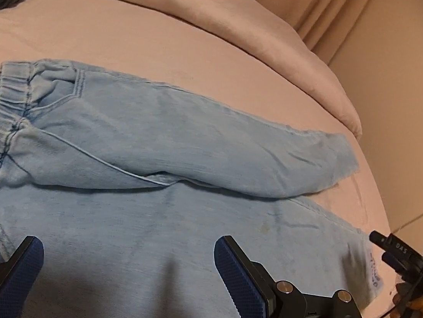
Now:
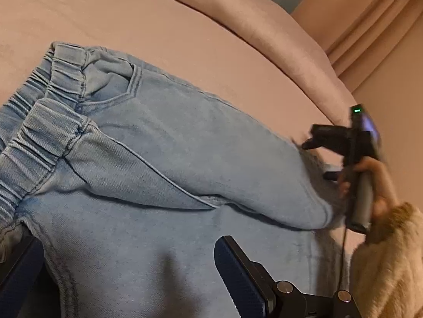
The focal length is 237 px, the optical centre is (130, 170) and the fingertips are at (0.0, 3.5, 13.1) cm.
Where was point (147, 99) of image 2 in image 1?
[91, 96]
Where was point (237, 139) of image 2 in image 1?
[188, 118]
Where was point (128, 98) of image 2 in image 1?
[70, 99]
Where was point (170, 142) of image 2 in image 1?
[110, 130]
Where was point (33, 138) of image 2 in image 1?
out of view
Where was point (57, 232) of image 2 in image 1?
[8, 221]
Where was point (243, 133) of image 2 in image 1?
[194, 113]
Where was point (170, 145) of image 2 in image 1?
[110, 133]
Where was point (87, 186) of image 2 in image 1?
[30, 177]
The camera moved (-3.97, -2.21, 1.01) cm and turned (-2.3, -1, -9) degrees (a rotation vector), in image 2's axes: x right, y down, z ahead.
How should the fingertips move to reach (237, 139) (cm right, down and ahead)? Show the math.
Same point in image 1: (188, 118)
Lens distortion: too large to triangulate
Estimated depth ~ 23.2 cm
Right of the camera ~ 11.3 cm
Down from the camera ~ -3.3 cm
From the fingertips = (right, down, depth) - fingertips = (11.3, -3.3, 23.2) - (0.0, 3.5, 13.1) = (11.3, -6.8, 10.1) cm
Would the fingertips close on that exact spot? no
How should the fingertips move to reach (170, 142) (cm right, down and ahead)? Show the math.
Same point in image 1: (110, 130)
Lens distortion: small
Without the rotation = (110, 130) rotated by (2.3, 1, 9) degrees = (121, 118)
Shift in x = 121 - 170 = -49 px
Pixels from centre = 121 - 130 = -9 px
Depth = (focal length * move right - pixels from centre * move ahead) / shift = (237 * (-3.97) - (-9) * 1.01) / (-49) = (-940.89 - (-9.09)) / (-49) = -931.8 / (-49) = 19.0 cm
Right of the camera = (x - centre x) * depth / focal length = (170 - 130) * 19.0 / 237 = 3.2 cm
Down from the camera = (y - centre y) * depth / focal length = (142 - 170) * 19.0 / 237 = -2.2 cm
From the fingertips = (right, down, depth) - fingertips = (3.2, -2.2, 19.0) - (0.0, 3.5, 13.1) = (3.2, -5.7, 5.9) cm
Would the fingertips close on that exact spot? no
